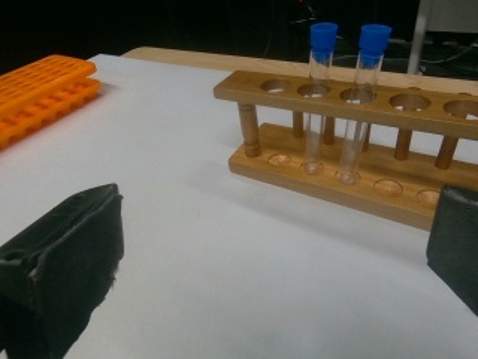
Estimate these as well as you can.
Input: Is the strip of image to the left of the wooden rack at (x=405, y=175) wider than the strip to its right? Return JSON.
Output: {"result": "yes"}
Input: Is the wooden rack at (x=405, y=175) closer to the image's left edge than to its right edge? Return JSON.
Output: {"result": "no"}
